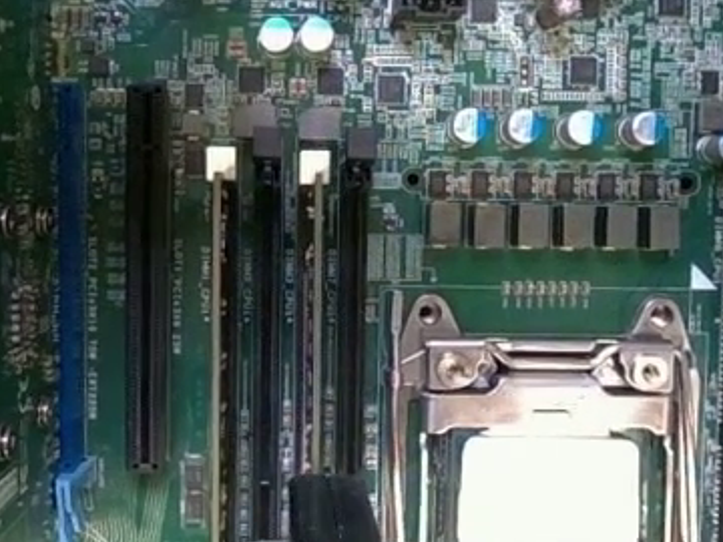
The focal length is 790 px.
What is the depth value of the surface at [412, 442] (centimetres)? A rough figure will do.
19 cm

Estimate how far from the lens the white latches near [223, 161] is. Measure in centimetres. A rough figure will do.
17 cm

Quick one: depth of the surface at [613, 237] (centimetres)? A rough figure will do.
19 cm

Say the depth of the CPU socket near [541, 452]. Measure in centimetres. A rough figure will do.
19 cm

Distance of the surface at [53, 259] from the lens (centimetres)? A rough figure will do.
17 cm

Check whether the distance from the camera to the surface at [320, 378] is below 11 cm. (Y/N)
N

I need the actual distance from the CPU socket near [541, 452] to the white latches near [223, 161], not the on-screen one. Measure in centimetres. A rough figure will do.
10 cm

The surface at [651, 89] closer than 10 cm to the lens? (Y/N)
N

